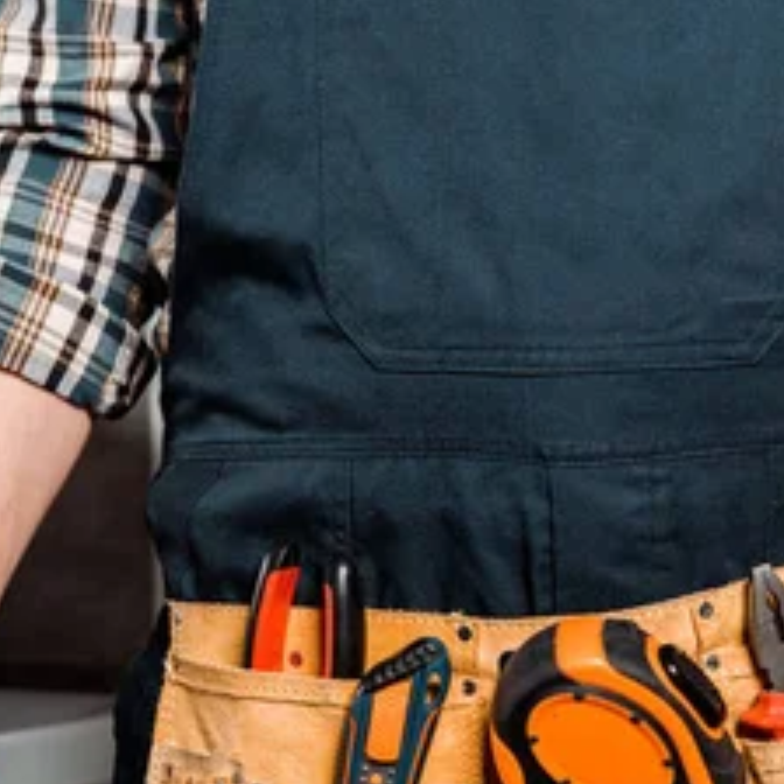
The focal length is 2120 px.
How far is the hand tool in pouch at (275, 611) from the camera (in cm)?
91.7
